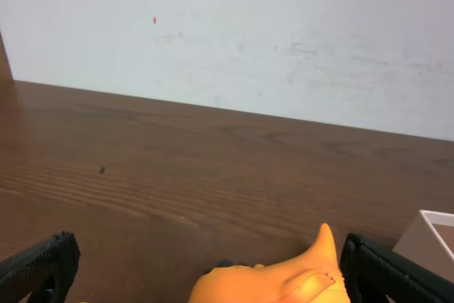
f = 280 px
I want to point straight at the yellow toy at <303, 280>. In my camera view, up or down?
As shown by the wrist cam, the gripper reaches the yellow toy at <303, 280> in aim by moving down.

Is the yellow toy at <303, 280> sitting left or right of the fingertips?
To center on the yellow toy at <303, 280>, the arm must translate right.

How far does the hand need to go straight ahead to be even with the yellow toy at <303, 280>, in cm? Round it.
Along the gripper's pointing direction, the yellow toy at <303, 280> lies ahead of the fingertips by 6 centimetres.

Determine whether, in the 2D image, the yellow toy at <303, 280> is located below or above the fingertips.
In the 2D image, the yellow toy at <303, 280> is below the fingertips.

